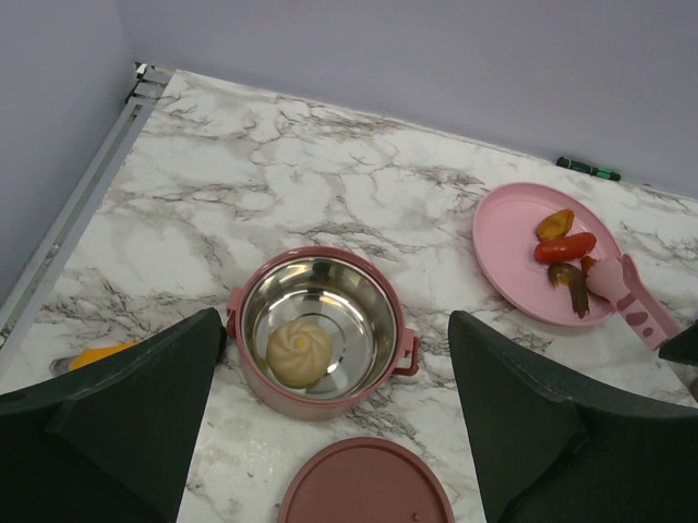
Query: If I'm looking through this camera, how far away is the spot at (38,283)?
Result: 414mm.
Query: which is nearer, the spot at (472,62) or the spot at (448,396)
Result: The spot at (448,396).
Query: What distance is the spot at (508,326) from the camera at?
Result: 473mm.
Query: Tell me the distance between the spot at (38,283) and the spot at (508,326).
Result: 487mm.
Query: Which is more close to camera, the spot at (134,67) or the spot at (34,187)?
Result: The spot at (34,187).
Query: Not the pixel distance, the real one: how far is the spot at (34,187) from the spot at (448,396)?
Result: 465mm.
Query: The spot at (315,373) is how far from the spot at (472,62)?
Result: 421mm.
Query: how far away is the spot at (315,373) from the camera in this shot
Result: 377mm.
